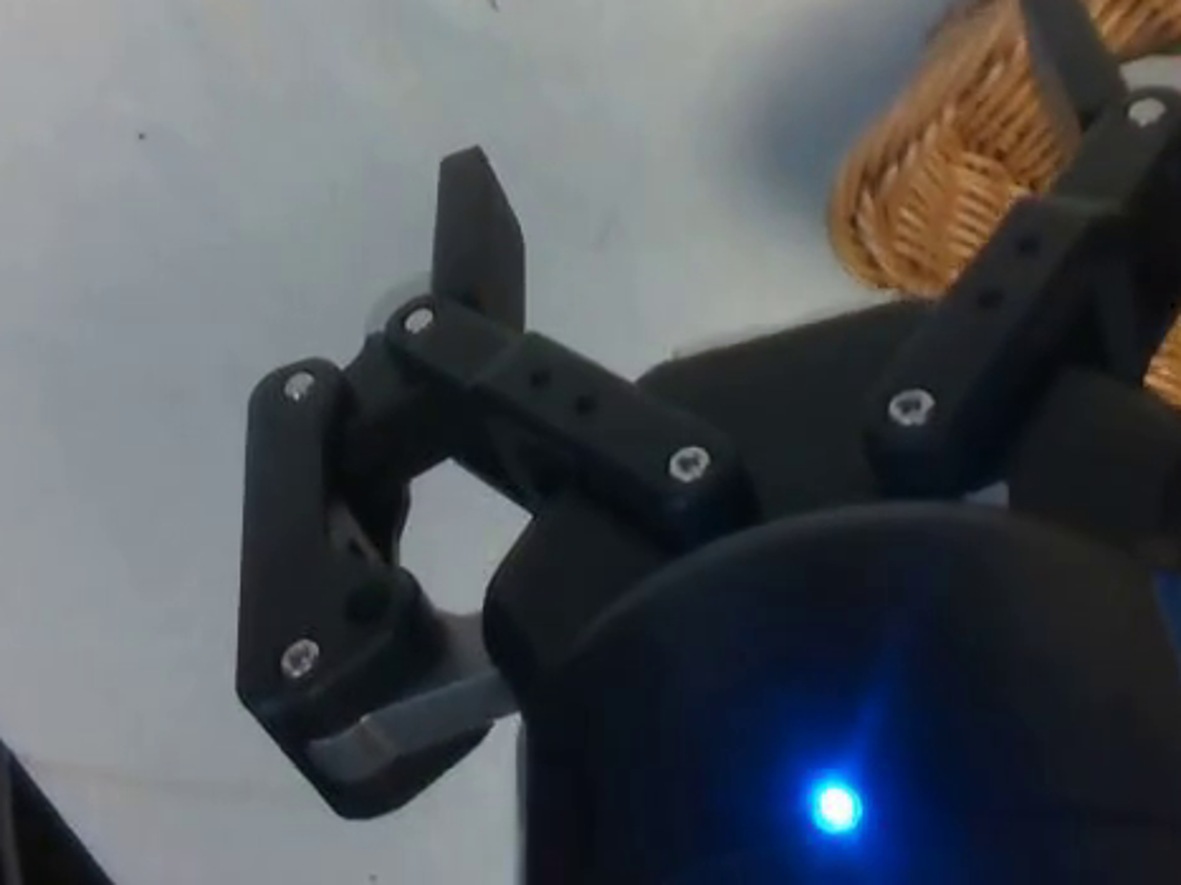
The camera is 37.4 centimetres above the table.
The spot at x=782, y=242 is 0.0 centimetres above the table.
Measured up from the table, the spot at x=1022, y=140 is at 1.6 centimetres.
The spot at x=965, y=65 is 6.6 centimetres above the table.
